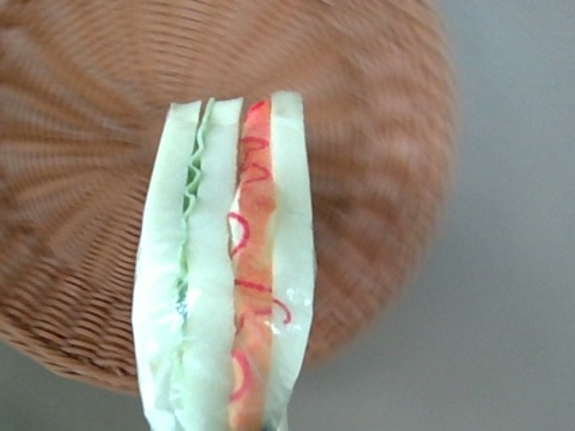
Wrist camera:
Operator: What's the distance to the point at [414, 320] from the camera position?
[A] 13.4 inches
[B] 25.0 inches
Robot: A
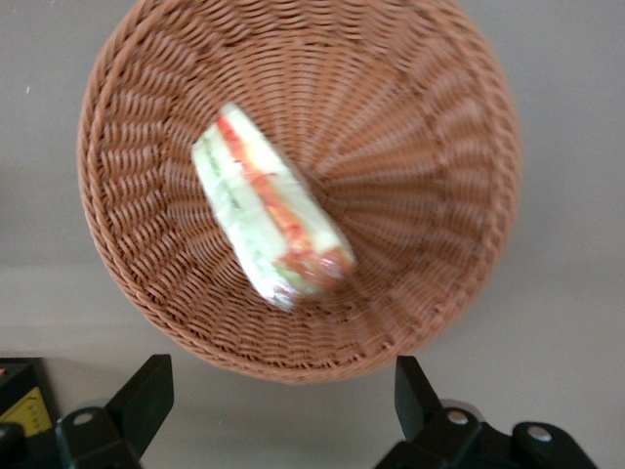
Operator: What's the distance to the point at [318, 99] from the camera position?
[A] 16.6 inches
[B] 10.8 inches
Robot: B
